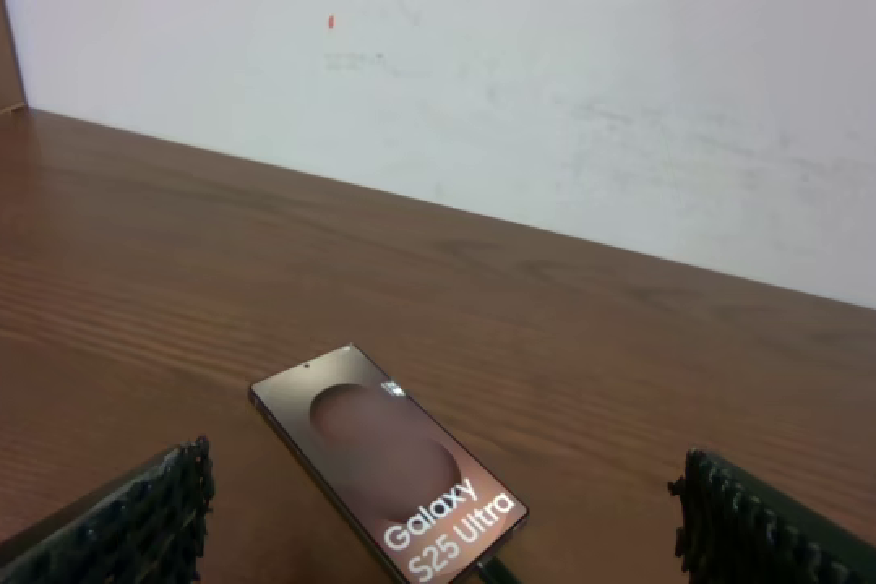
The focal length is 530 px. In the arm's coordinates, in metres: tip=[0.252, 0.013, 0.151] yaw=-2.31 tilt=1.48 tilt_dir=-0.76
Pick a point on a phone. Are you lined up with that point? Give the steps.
Phone: pixel (432, 511)
Where the gripper would land if lowered vertically: below the picture
Offset right in the picture ≈ 0.022 m
Offset up in the picture ≈ 0.107 m
Picture right, in the arm's axes = (cos(yaw), sin(yaw)) = (cos(-2.31), sin(-2.31)) = (-0.674, -0.739)
Picture up, in the arm's axes = (-sin(yaw), cos(yaw)) = (0.739, -0.674)
Move = offset right × picture right + offset up × picture up = 0.022 × (-0.674, -0.739) + 0.107 × (0.739, -0.674) = (0.064, -0.088) m
New position = tip + move = (0.252, 0.013) + (0.064, -0.088) = (0.316, -0.075) m
Length of the move = √(0.064² + (-0.088)²) = 0.109 m
Lined up (within 0.02 m)? 0.109 ≥ 0.02, so no
